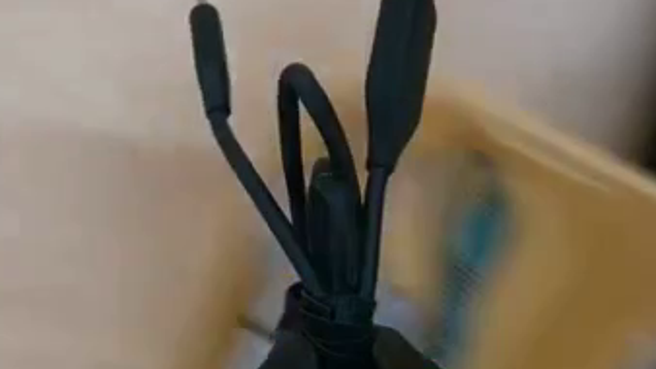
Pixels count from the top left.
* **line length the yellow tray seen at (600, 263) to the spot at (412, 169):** 2.8 in
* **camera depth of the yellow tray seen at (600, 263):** 8.7 in
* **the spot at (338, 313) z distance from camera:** 3.8 in
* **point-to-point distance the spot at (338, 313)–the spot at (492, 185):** 5.9 in
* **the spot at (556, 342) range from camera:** 9.0 in
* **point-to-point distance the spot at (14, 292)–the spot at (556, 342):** 8.2 in
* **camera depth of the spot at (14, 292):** 9.4 in
